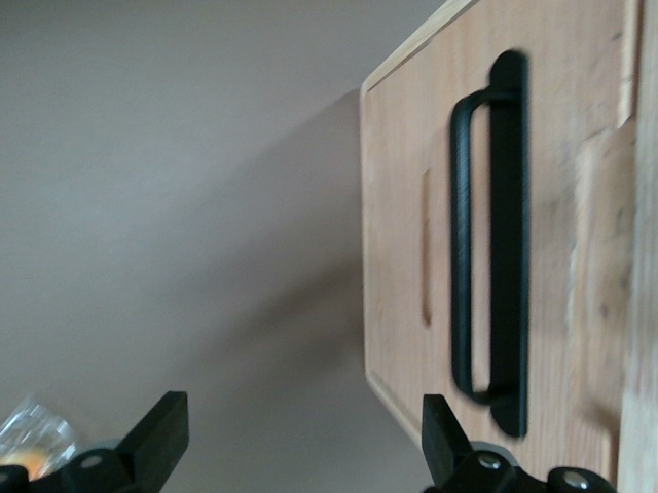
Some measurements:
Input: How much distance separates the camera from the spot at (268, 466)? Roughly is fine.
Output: It's about 45 cm away.
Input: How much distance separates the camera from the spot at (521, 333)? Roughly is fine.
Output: It's about 21 cm away.
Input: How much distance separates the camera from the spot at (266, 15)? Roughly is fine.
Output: It's about 41 cm away.
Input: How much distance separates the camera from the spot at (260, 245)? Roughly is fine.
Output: It's about 43 cm away.
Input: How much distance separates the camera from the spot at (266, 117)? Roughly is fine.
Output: It's about 42 cm away.
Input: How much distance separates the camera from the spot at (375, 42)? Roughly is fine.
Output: It's about 44 cm away.
